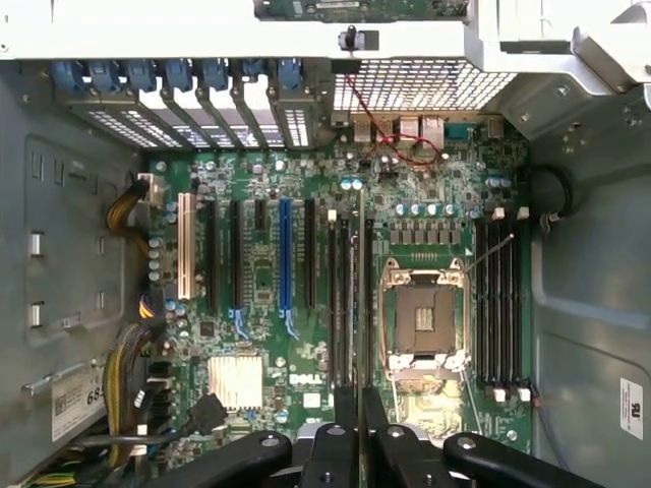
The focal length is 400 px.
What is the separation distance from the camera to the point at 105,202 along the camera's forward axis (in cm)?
28.6

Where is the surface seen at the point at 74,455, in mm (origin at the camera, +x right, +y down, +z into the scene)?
(-177, 147, 281)

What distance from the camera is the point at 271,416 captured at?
13.24 inches

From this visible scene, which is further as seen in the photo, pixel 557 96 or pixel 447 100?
pixel 447 100

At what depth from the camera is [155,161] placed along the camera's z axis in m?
0.338

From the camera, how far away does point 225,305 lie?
0.338 m

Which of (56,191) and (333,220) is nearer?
(56,191)

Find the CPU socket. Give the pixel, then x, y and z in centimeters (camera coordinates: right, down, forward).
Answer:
[424,318], at (8.4, 5.9, 33.8)

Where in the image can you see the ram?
(359, 305)

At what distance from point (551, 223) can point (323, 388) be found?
22.9cm

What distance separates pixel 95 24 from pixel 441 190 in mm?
265

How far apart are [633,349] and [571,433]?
0.101 meters

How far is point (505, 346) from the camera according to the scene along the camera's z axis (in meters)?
0.335

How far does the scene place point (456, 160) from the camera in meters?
0.341

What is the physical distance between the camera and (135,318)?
0.323m

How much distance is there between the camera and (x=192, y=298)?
0.338m

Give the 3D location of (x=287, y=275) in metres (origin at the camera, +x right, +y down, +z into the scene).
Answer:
(-0.031, 0.022, 0.329)

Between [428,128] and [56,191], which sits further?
[428,128]

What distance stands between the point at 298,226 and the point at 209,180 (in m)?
0.085
